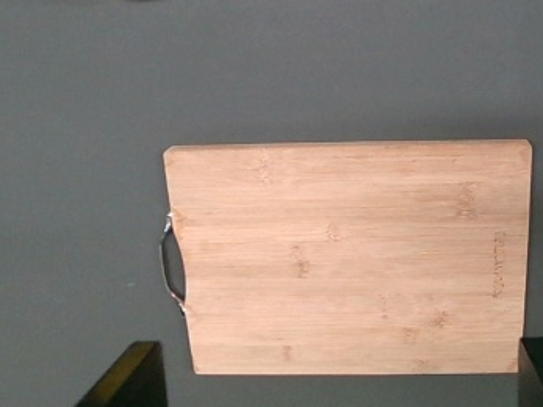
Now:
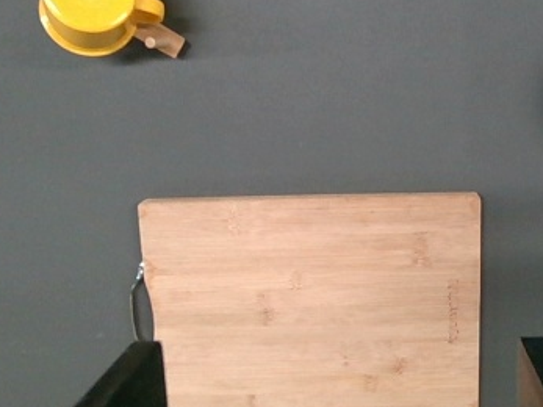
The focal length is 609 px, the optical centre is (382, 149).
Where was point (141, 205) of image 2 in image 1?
[167, 153]
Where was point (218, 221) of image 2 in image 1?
[249, 170]
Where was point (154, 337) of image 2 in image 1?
[184, 289]
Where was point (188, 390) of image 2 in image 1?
[222, 341]
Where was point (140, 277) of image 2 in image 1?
[168, 228]
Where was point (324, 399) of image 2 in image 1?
[362, 351]
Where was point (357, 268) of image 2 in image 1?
[397, 220]
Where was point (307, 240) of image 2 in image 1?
[344, 190]
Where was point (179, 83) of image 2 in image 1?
[202, 20]
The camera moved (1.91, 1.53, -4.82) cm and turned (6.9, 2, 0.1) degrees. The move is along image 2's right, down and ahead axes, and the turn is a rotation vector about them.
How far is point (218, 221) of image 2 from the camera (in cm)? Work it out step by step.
Match in image 1: (249, 170)
Lens distortion: small
Without the rotation = (249, 170) rotated by (-6.9, -2, -0.1) degrees = (225, 245)
Parallax in y = 245 − 221 = 24 px
Pixels from centre = 245 − 149 = 96 px
Depth = (focal length × move down − pixels from centre × move ahead) / parallax = (609 × 1.53 − 96 × (-4.82)) / 24 = (931.77 − (-462.72)) / 24 = 1394.49 / 24 = 58.1 cm
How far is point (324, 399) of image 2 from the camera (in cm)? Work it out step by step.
Match in image 1: (362, 351)
Lens distortion: small
Without the rotation = (362, 351) rotated by (-6.9, -2, -0.1) degrees = (340, 437)
Parallax in y = 437 − 399 = 38 px
Pixels from centre = 437 − 149 = 288 px
Depth = (focal length × move down − pixels from centre × move ahead) / parallax = (609 × 1.53 − 288 × (-4.82)) / 38 = (931.77 − (-1388.16)) / 38 = 2319.93 / 38 = 61.1 cm
